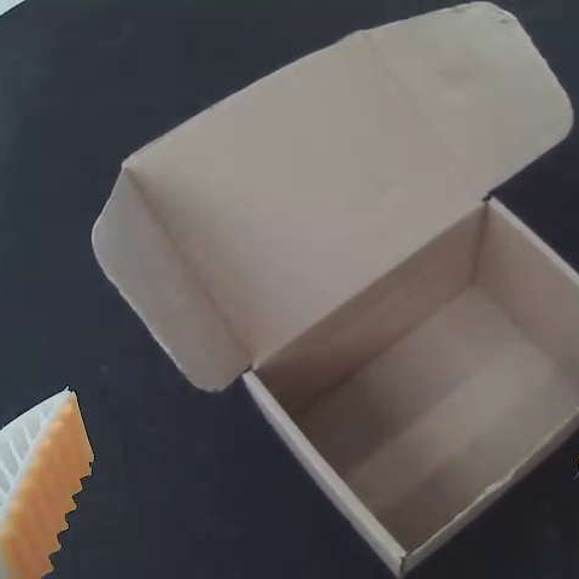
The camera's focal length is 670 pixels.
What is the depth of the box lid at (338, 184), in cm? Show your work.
True span: about 12.6 cm
Opposite edges: (263, 79), (396, 264)
Span in pixels = sqrt((396 - 263)^2 + (264 - 79)^2) = 228 px
Distance from the camera = focal length * true span / span in pixels = 670 * 12.6 / 228 = 37.0 cm
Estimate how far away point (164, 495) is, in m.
0.396
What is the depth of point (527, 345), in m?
0.427
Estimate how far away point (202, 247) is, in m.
0.335
